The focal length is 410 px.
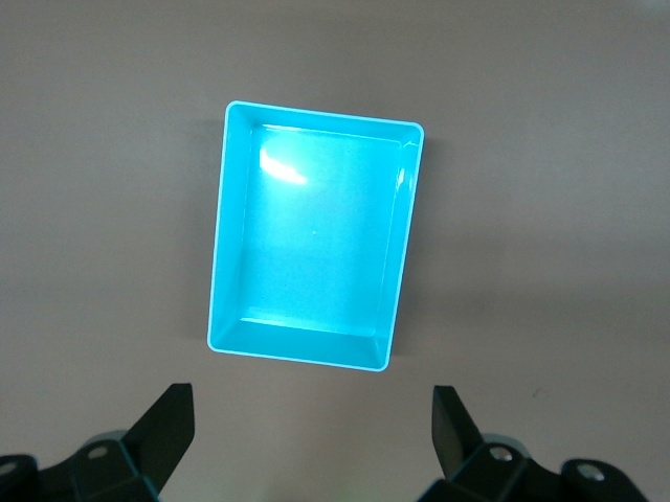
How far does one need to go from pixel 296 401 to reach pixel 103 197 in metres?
0.432

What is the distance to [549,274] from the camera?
61.6 cm

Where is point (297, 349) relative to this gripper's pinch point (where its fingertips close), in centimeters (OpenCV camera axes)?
(-4.6, 6.9, 40.0)

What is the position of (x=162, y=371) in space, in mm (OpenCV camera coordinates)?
(-281, 186, 645)

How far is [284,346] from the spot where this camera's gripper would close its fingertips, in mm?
412

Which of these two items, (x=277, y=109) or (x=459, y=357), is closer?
(x=277, y=109)

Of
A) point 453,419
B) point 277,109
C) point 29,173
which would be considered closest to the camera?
point 453,419

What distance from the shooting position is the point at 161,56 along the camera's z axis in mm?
566

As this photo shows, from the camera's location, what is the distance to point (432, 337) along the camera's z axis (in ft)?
2.079

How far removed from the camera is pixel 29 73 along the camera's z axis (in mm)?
570

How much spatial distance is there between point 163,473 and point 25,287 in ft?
2.147

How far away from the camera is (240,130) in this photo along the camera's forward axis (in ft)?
1.739

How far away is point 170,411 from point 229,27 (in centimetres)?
57.4

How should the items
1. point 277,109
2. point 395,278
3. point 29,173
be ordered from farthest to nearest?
1. point 29,173
2. point 395,278
3. point 277,109

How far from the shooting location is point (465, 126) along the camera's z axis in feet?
1.906

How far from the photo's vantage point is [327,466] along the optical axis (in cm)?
67.2

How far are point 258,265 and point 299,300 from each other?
84mm

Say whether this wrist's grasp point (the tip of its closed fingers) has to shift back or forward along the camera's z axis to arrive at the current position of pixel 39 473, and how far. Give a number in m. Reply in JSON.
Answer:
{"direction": "back", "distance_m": 0.061}

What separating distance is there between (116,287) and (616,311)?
775 mm

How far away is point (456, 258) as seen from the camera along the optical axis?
2.010 ft

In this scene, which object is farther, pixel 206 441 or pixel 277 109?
pixel 206 441

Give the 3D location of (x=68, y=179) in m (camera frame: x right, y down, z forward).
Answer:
(-0.399, -0.113, 0.594)

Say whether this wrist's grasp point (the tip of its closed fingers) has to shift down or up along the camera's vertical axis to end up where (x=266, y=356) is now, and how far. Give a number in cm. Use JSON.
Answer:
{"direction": "down", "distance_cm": 7.1}

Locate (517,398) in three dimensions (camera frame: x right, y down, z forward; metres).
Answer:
(0.289, 0.232, 0.650)

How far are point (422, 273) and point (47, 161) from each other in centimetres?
57.9

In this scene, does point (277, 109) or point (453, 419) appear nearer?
point (453, 419)

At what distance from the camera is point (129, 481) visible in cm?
8.8
